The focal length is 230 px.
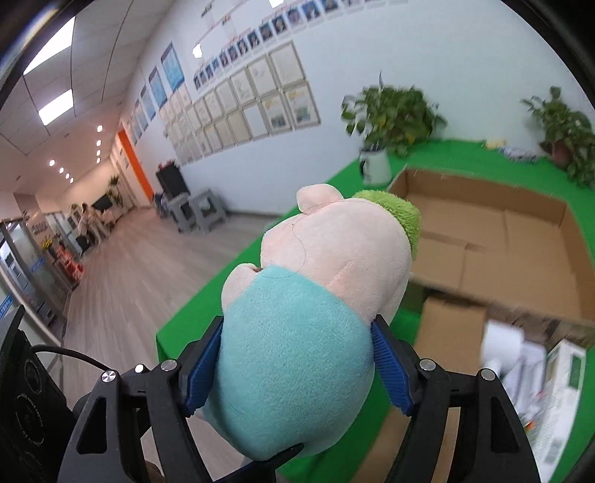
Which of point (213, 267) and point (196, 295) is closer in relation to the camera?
point (196, 295)

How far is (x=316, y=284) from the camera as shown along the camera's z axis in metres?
0.09

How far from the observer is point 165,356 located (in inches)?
15.61

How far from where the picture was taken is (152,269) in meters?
2.85

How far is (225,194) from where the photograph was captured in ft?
9.91

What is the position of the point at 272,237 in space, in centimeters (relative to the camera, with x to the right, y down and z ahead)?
(-1.3, -1.1, 12.5)

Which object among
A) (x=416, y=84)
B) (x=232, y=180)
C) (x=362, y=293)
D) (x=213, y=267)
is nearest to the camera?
(x=362, y=293)

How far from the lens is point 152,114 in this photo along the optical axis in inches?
119.06

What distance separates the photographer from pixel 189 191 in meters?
3.83

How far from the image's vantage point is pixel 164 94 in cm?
238.0

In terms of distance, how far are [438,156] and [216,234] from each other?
2748 millimetres

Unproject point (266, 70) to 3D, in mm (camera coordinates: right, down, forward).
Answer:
(-246, -1517, 1387)

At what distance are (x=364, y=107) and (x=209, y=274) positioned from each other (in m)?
2.02

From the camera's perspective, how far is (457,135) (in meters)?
0.92

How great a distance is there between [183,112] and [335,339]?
347.3cm

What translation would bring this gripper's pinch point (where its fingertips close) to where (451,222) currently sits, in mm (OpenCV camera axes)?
(359, -117, 312)

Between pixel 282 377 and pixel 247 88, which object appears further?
pixel 247 88

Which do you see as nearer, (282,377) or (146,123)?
(282,377)

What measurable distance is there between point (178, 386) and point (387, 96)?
139.8 cm

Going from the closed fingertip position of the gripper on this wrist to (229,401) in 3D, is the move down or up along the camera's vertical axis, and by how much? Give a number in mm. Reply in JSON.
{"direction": "down", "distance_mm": 23}

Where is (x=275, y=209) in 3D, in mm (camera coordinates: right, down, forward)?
(-242, -527, 2511)

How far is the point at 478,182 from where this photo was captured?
0.44 meters

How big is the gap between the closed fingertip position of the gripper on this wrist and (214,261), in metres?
2.44

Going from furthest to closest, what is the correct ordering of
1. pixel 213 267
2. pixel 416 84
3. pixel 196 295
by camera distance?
pixel 213 267, pixel 416 84, pixel 196 295

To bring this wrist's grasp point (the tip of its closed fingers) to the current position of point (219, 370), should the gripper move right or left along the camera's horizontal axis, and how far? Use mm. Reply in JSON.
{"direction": "left", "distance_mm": 33}

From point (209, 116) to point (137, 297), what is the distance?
240.5 cm

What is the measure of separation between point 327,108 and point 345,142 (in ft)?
0.95
